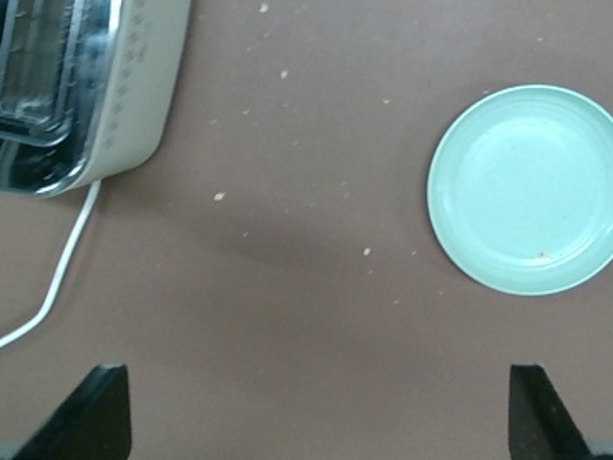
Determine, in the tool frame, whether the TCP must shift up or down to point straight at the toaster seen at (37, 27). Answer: Up.
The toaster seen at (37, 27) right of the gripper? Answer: No
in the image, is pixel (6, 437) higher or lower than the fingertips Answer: Lower.
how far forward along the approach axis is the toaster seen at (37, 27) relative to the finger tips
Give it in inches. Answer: Approximately 11.8 inches.
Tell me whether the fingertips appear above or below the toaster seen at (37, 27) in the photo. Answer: Below.
